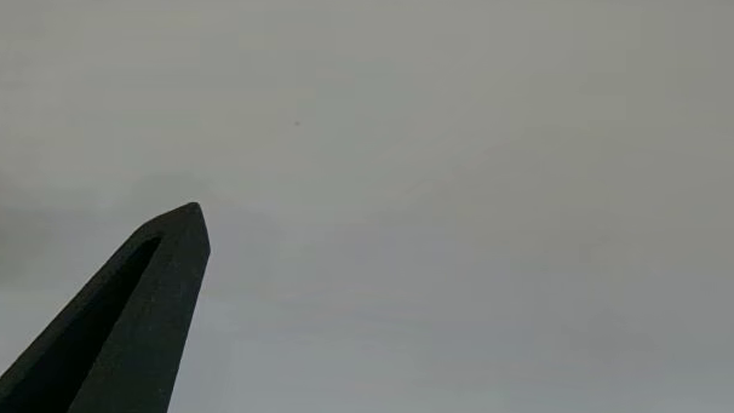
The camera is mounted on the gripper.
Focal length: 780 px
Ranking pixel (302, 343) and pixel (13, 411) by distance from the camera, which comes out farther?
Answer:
pixel (302, 343)
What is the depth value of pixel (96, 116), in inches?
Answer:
21.5
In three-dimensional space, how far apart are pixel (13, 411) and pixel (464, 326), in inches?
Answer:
12.2
